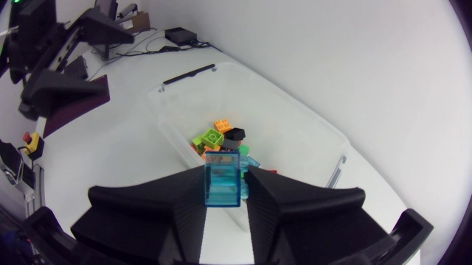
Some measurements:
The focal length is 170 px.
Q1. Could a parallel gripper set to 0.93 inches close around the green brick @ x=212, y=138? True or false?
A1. False.

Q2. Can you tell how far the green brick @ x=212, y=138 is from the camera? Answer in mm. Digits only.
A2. 345

